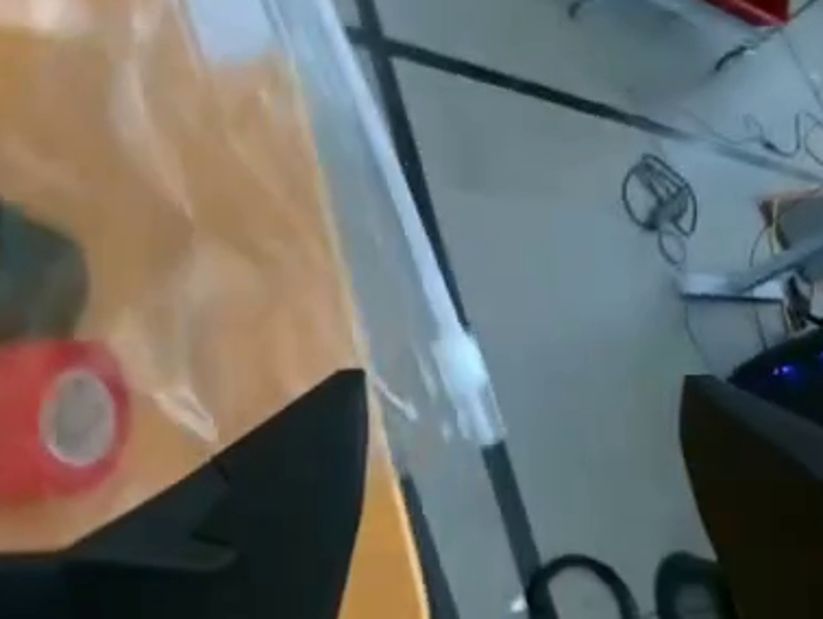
- Find the left/right offset of the red roll relative to the tips of the gripper.
- Relative to the jaws, the side-to-side position of the red roll is 151 mm to the left.
- How far should I advance the hand so its fingertips are level with the red roll?
- Counting only the direction the gripper points, the red roll is ahead of the jaw tips by 94 mm.
